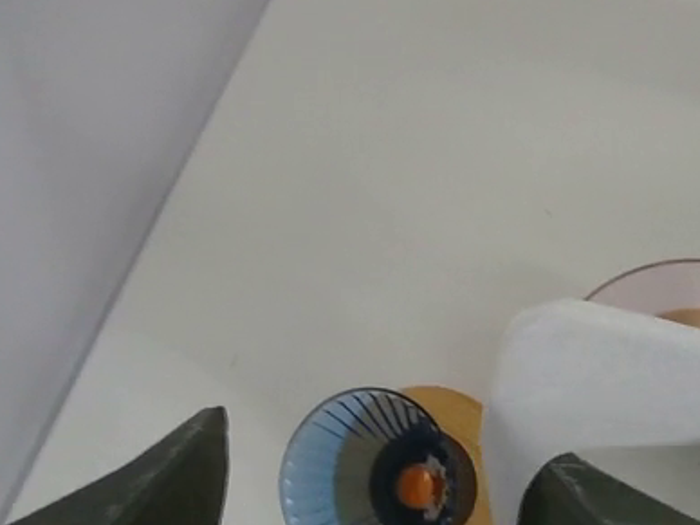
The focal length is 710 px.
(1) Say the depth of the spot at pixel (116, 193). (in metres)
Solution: 0.731 metres
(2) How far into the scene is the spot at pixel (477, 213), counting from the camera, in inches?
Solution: 23.5 inches
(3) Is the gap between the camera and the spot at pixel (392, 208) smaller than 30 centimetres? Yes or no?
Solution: no
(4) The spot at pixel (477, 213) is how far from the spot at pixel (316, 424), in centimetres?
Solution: 28.9 centimetres
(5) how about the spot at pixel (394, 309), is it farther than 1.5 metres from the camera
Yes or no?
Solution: no
